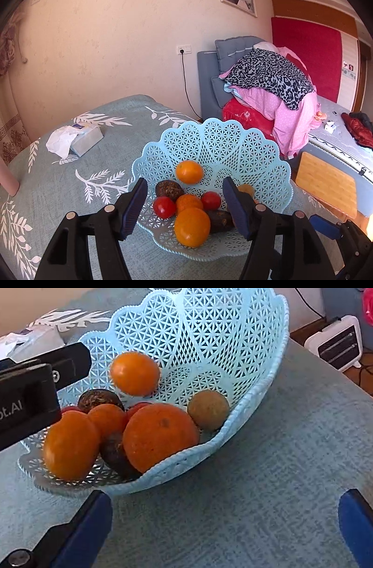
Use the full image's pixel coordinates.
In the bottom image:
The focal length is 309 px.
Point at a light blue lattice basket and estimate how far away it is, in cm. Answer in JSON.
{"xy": [226, 323], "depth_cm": 25.3}
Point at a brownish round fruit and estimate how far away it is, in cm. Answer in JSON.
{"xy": [208, 409], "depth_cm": 18.9}
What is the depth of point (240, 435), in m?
0.19
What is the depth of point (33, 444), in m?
0.20
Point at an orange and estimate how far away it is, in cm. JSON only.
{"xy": [135, 373], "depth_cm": 23.4}
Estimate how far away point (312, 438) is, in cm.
17.2
